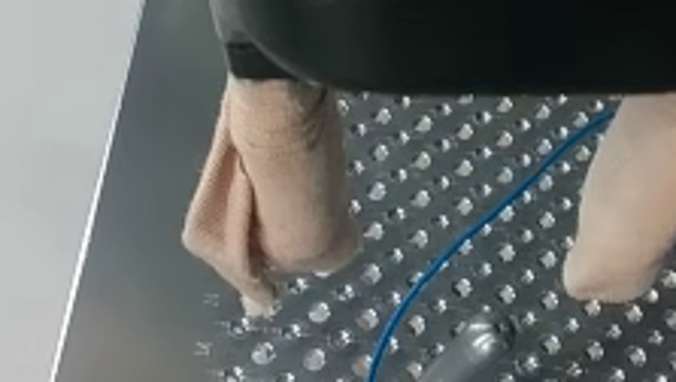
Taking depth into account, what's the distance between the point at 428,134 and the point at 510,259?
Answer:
~0.069 metres
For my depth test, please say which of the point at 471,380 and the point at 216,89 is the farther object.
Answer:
the point at 216,89
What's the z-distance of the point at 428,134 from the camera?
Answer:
~0.426 metres
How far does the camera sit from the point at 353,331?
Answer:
~0.373 metres
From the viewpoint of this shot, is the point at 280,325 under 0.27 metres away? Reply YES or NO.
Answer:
NO
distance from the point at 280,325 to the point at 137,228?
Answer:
~0.069 metres
